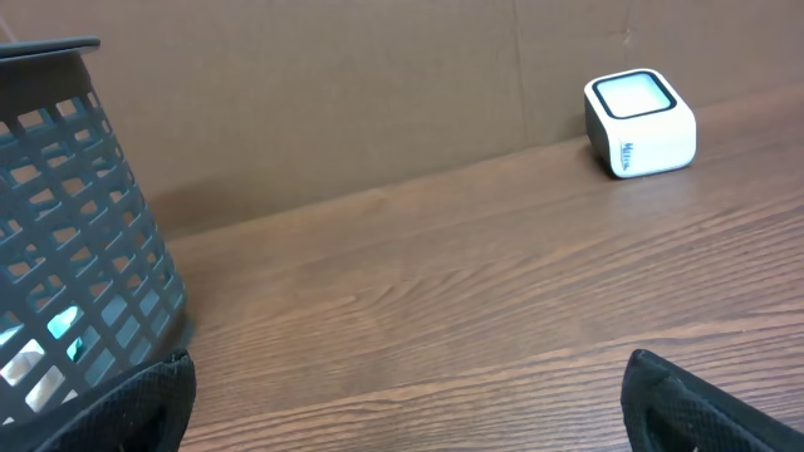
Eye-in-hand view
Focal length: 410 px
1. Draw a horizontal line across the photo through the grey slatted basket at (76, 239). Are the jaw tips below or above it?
In the photo, the jaw tips are below the grey slatted basket at (76, 239).
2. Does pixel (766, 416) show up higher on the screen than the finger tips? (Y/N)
N.
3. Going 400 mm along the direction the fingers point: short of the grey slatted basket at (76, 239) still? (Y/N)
N
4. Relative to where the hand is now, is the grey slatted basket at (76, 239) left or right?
From what I can see, left.
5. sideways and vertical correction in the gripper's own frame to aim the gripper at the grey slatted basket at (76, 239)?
It's 230 mm left and 60 mm down in the gripper's frame.
